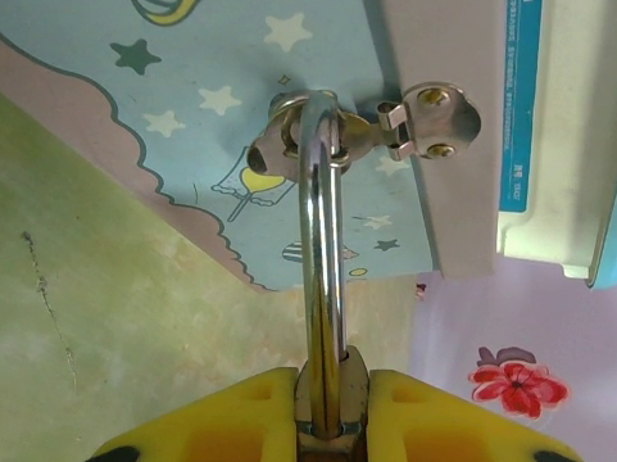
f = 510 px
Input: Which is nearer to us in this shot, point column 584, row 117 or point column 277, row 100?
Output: The nearer one is point column 277, row 100.
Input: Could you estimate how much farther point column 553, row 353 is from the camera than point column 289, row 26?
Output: 59 cm more distance.
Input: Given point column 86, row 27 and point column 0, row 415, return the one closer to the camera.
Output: Point column 86, row 27 is in front.
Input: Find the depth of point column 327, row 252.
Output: Roughly 7 cm from the viewpoint.
